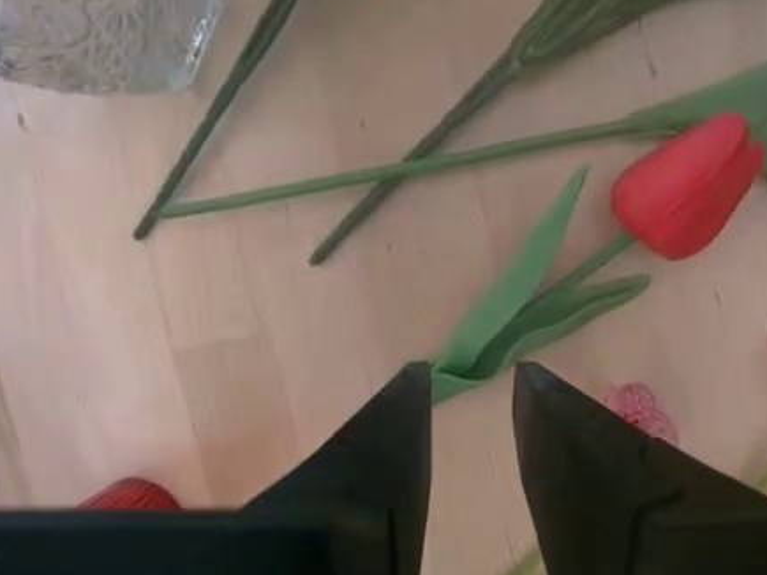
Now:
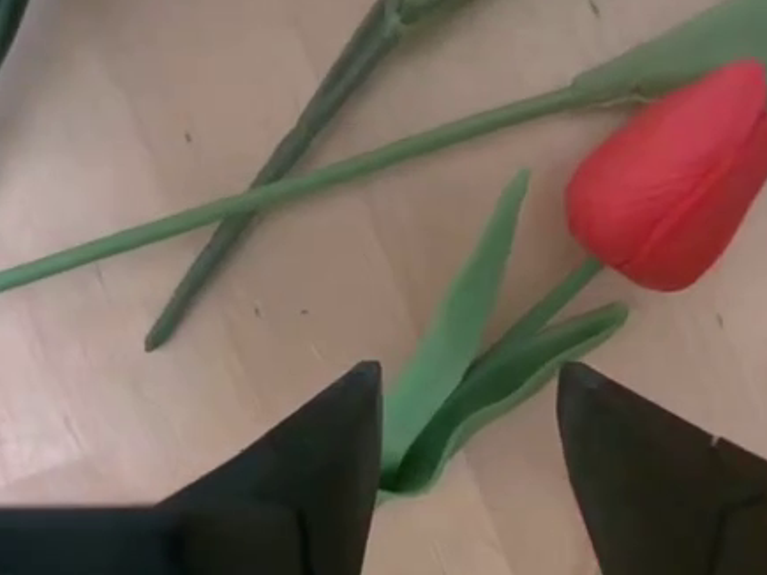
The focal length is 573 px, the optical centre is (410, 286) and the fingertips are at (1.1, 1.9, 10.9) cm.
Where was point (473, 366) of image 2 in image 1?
[525, 306]
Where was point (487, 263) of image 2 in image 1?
[549, 233]
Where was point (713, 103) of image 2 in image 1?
[707, 138]
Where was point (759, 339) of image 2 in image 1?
[746, 316]
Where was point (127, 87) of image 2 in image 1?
[328, 86]
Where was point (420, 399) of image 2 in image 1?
[487, 322]
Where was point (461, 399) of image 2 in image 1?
[518, 321]
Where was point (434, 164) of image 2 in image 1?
[529, 161]
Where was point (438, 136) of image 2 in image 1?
[532, 142]
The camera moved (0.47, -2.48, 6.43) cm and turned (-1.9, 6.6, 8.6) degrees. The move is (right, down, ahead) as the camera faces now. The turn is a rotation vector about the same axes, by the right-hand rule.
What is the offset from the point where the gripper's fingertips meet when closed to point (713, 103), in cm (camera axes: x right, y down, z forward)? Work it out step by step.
Match in image 1: (707, 138)
Lens distortion: small
With the camera's turn undone = (707, 138) rotated by (1.9, -6.6, -8.6) degrees = (605, 89)
Parallax in x = 605 - 713 = -108 px
Pixels from centre = 605 - 410 = 195 px
Depth = (focal length · move right - pixels from centre · move ahead) / parallax = (573 · 0.47 - 195 · 6.43) / (-108) = (269.31 - 1253.85) / (-108) = -984.54 / (-108) = 9.1 cm
Right of the camera = (x - centre x) · depth / focal length = (713 - 410) · 9.1 / 573 = 4.8 cm
Down from the camera = (y - centre y) · depth / focal length = (103 - 286) · 9.1 / 573 = -2.9 cm
From the fingertips = (right, down, depth) - fingertips = (4.8, -2.9, 9.1) - (1.1, 1.9, 10.9) = (3.7, -4.8, -1.8) cm
Is that point where the fingertips would close? no
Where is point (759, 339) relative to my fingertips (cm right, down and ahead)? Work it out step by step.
Match in image 1: (746, 316)
Lens distortion: small
With the camera's turn undone = (746, 316) rotated by (1.9, -6.6, -8.6) degrees = (662, 253)
Parallax in x = 662 - 759 = -97 px
Pixels from centre = 662 - 410 = 252 px
Depth = (focal length · move right - pixels from centre · move ahead) / parallax = (573 · 0.47 - 252 · 6.43) / (-97) = (269.31 - 1620.36) / (-97) = -1351.05 / (-97) = 13.9 cm
Right of the camera = (x - centre x) · depth / focal length = (759 - 410) · 13.9 / 573 = 8.5 cm
Down from the camera = (y - centre y) · depth / focal length = (339 - 286) · 13.9 / 573 = 1.3 cm
From the fingertips = (right, down, depth) - fingertips = (8.5, 1.3, 13.9) - (1.1, 1.9, 10.9) = (7.4, -0.6, 3.0) cm
Is that point where the fingertips would close? no
